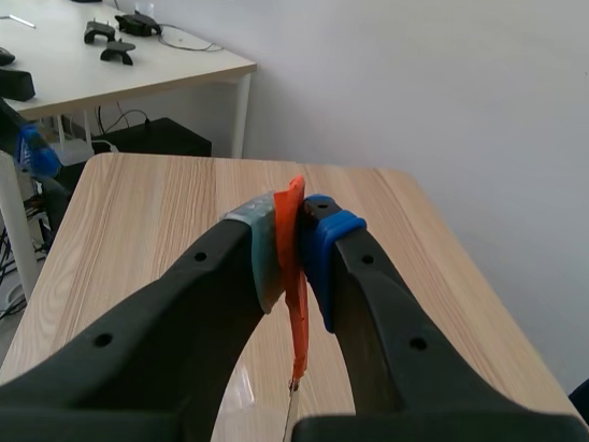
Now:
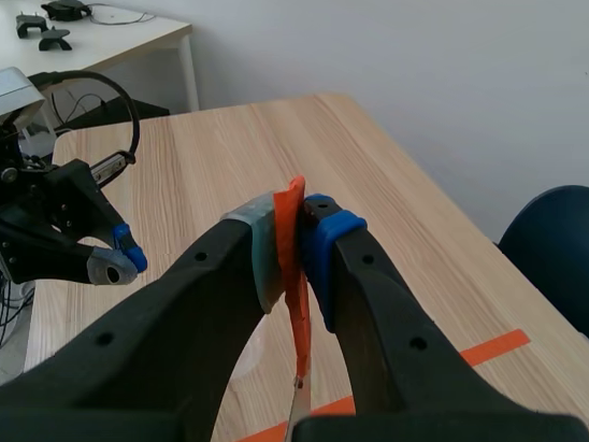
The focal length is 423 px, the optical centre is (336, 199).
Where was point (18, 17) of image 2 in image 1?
[90, 23]
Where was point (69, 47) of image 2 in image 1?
[130, 62]
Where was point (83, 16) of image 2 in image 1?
[152, 34]
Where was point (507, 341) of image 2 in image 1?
out of view
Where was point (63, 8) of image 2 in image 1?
[135, 22]
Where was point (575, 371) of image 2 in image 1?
out of view
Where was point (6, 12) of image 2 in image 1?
[80, 16]
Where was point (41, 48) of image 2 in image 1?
[102, 58]
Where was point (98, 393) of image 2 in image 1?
on the gripper
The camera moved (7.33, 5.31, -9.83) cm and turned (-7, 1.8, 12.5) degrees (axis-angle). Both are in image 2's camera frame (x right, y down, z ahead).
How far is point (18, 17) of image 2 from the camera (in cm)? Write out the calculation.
Same point in image 1: (90, 23)
Lens distortion: too large to triangulate
Depth by eye ≈ 111.1 cm
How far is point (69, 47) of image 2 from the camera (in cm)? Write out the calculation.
Same point in image 1: (130, 62)
Lens distortion: small
Corrected for the turn = (130, 62) rotated by (7, -1.8, -12.5) degrees = (72, 53)
Parallax in y = 53 - 47 = 6 px, too small to triangulate
Depth by eye ≈ 105.8 cm
